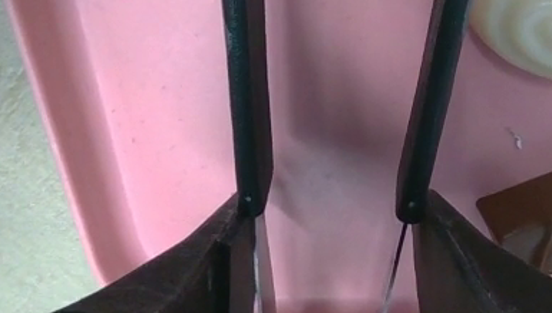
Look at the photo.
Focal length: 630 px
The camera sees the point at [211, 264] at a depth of 10 cm.
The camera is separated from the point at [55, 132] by 15 cm.
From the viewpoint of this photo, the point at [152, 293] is 9 cm away.
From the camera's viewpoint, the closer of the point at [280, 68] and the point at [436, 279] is the point at [436, 279].
